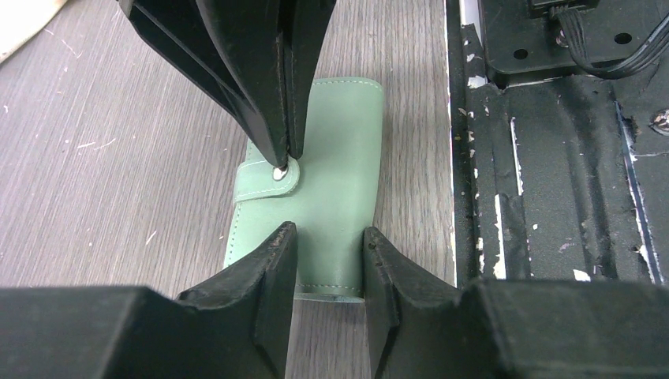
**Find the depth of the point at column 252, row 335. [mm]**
63 millimeters

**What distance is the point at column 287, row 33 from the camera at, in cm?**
9.6 centimeters

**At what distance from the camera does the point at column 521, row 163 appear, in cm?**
15.4 centimeters

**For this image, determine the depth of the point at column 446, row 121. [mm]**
173 millimeters

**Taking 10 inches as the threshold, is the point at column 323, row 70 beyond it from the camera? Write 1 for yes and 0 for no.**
0

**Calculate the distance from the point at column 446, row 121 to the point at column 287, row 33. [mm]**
104 millimeters

